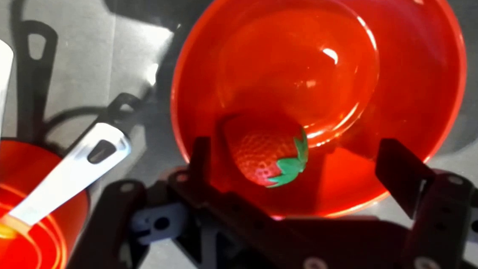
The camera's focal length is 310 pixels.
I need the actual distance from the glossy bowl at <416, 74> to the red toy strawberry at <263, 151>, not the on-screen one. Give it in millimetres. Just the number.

94

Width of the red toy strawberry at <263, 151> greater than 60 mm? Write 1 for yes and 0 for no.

0

